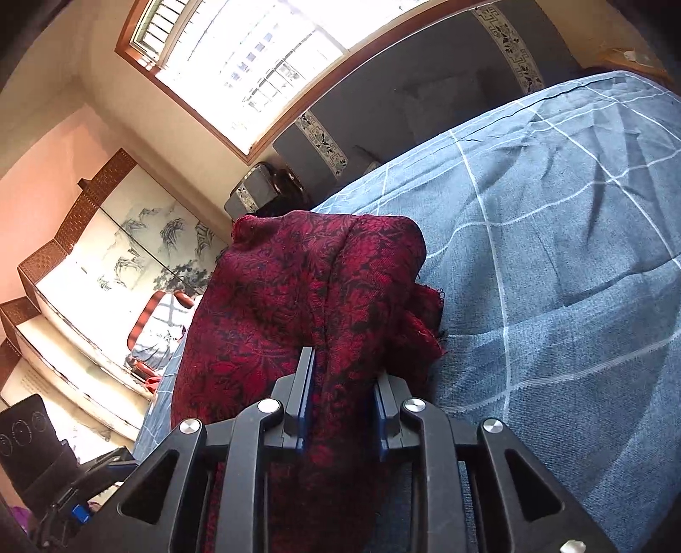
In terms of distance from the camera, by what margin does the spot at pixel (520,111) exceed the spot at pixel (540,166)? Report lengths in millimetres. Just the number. 70
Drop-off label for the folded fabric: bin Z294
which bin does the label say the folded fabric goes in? Bin Z294
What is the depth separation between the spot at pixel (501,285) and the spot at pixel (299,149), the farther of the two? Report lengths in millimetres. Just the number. 1140
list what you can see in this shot A dark red patterned cloth, gripper jaws, a blue bed cover with white lines, a grey headboard, a window and a painted folding screen.
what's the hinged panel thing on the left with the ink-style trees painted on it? A folding screen
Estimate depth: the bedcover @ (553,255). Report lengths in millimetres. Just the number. 118
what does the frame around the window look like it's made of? Brown wood
